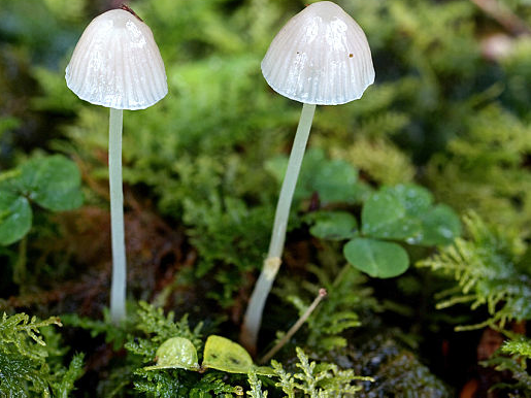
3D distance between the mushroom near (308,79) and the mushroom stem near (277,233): 2.5 cm
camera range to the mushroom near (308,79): 9.9 cm
